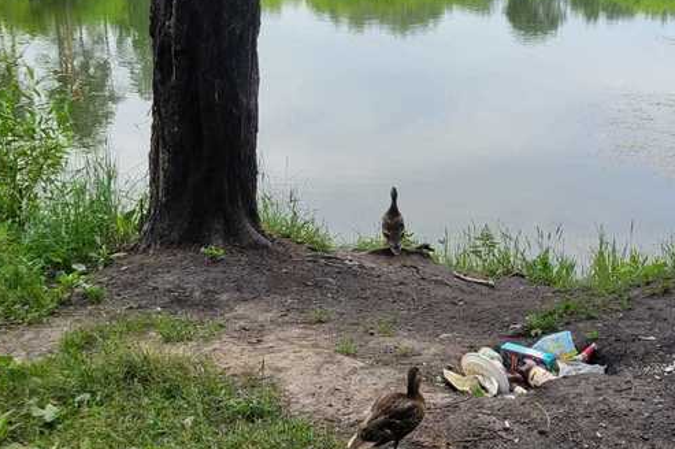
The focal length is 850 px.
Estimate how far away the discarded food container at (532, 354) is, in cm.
540.2
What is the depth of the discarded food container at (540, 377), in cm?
510.0
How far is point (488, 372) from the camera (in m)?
5.055
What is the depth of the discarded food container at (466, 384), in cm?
493.0
